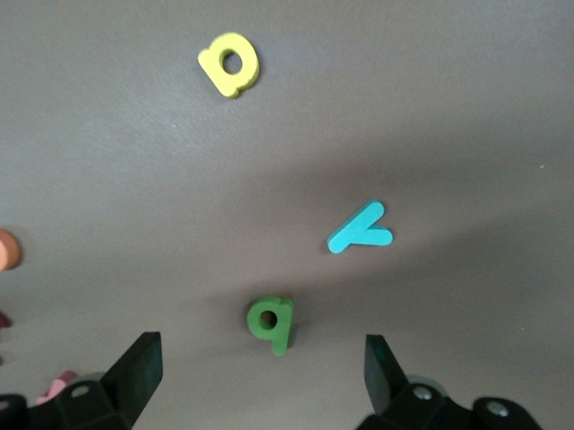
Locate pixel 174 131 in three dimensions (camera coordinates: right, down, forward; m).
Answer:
(-0.060, -0.044, 0.179)

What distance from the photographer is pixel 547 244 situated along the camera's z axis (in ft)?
0.59

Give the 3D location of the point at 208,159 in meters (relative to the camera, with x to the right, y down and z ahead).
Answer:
(-0.042, -0.030, 0.181)

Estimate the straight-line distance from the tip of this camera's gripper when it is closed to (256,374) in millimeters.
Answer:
56

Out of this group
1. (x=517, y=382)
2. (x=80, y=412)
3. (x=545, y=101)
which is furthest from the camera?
(x=517, y=382)

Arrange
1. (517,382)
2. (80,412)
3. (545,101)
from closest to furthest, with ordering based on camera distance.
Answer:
(80,412) < (545,101) < (517,382)

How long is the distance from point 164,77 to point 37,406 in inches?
5.76

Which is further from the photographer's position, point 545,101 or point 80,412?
point 545,101

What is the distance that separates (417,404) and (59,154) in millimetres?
202

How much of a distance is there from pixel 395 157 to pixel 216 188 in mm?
94

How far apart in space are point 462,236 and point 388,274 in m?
0.04

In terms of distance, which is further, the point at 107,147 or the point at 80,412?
the point at 107,147

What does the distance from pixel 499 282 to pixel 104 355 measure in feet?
0.76

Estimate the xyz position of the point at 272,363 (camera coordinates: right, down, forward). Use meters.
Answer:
(-0.010, 0.087, 0.204)

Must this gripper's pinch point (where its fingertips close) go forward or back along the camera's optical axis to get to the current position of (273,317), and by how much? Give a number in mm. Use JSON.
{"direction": "forward", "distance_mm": 34}

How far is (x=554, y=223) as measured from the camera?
0.18m

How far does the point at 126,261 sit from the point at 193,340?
0.06 m

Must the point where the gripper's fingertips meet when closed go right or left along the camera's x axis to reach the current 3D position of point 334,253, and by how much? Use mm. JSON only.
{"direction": "right", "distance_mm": 35}

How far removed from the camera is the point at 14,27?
0.566ft

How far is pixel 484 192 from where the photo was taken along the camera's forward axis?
0.18 meters

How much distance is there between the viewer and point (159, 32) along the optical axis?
17.0 cm

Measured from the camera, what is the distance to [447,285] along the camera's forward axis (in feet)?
0.62

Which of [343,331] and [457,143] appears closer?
[457,143]

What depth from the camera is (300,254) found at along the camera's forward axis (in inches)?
7.46

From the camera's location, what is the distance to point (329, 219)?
18.4 centimetres

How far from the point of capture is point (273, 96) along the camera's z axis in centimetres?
17.3

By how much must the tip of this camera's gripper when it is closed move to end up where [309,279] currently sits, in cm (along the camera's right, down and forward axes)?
(2.2, -2.5, 2.8)
